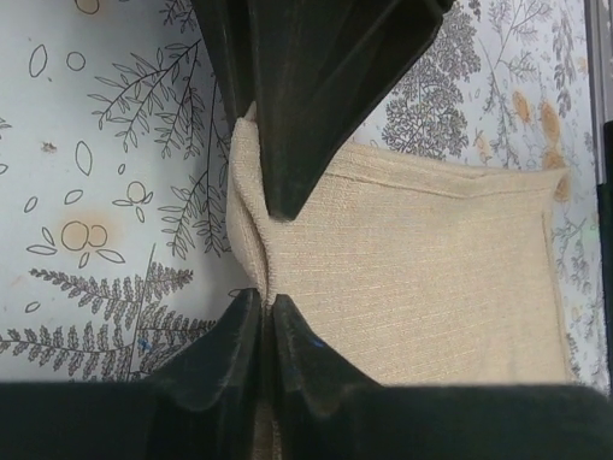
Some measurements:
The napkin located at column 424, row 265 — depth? 23 centimeters from the camera.
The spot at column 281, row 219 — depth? 17 centimeters from the camera.
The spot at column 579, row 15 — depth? 44 centimeters from the camera.
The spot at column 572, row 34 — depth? 42 centimeters from the camera.
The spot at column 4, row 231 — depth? 12 centimeters from the camera.
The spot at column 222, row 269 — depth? 16 centimeters from the camera.
